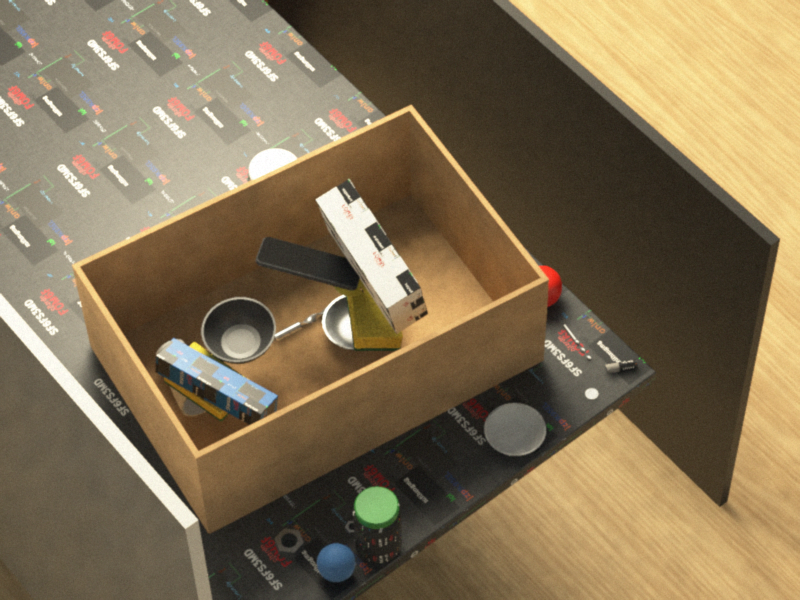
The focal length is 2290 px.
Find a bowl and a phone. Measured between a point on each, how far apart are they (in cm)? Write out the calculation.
Bowl: pixel (515, 429), depth: about 354.1 cm
Phone: pixel (307, 263), depth: about 352.6 cm
Offset in the image plane: about 41.1 cm
Depth offset = 354.1 - 352.6 = 1.5 cm
Distance = sqrt(offset in the image plane^2 + depth offset^2) = sqrt(41.1^2 + 1.5^2) = 41.1 cm
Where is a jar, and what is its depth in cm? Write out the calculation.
Pixel: (377, 525)
Edge pixels: (354, 525), (400, 524)
Size in pixels = sqrt((400 - 354)^2 + (525 - 524)^2) = 46 px
Real size: about 6.7 cm
Depth = focal length * real size / size in pixels = 2290 * 6.7 / 46 = 333.5 cm
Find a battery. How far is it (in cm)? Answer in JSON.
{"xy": [621, 366], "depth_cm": 359.4}
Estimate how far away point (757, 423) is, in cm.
430.8
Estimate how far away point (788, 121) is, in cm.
472.7
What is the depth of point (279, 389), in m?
3.59
